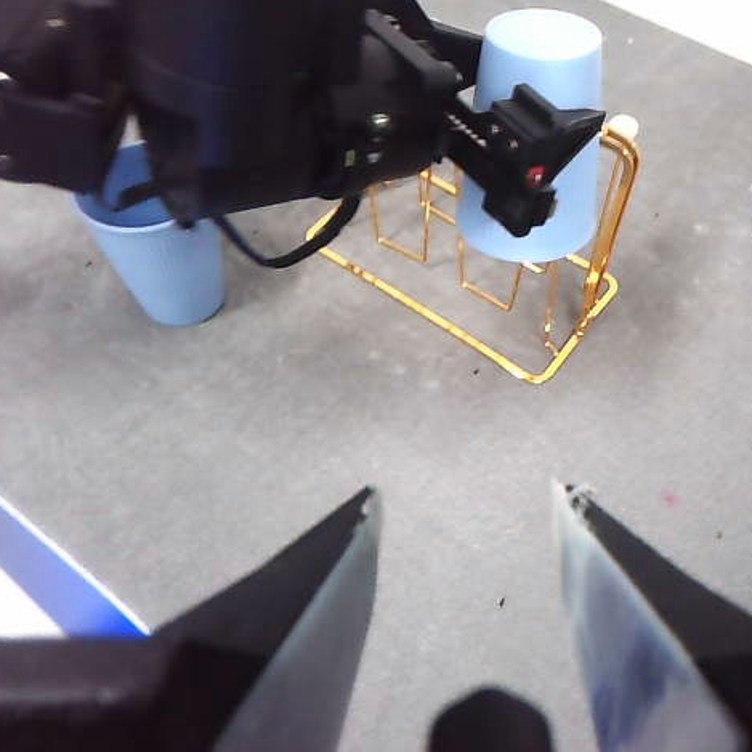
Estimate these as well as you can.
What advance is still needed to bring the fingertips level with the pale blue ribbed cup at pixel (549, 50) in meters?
0.224 m
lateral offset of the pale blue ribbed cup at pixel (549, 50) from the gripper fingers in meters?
Right 0.028 m
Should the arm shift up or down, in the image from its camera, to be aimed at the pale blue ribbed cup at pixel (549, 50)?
Up
